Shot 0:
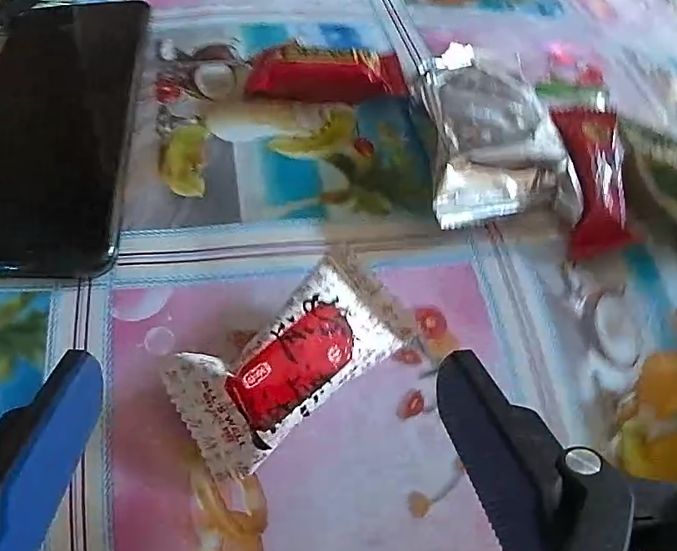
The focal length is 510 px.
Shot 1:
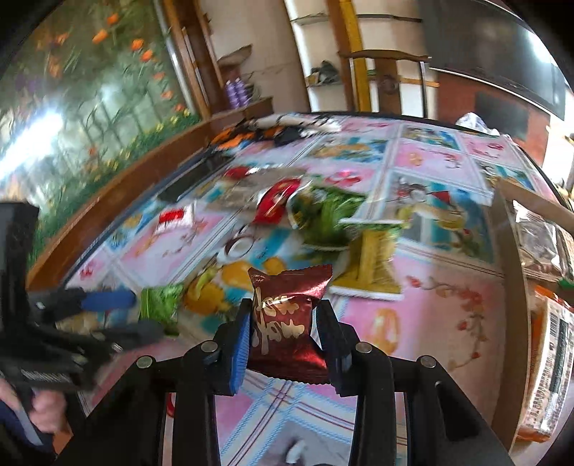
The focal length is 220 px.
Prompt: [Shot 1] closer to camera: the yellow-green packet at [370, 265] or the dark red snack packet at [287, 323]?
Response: The dark red snack packet

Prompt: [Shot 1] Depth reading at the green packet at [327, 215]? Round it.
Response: About 18 cm

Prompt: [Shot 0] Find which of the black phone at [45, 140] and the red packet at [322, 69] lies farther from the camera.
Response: The red packet

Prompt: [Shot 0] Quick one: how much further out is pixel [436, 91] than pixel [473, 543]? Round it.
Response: About 6 cm

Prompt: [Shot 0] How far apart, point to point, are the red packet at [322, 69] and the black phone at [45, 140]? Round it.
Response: About 12 cm

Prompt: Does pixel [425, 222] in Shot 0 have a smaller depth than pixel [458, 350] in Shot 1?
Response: No

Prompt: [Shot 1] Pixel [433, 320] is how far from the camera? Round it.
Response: About 12 cm

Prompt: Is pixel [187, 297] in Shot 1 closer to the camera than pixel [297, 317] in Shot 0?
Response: No

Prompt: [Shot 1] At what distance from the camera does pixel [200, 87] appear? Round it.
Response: About 108 cm

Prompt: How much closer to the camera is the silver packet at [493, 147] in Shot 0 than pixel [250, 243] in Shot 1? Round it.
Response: 3 cm

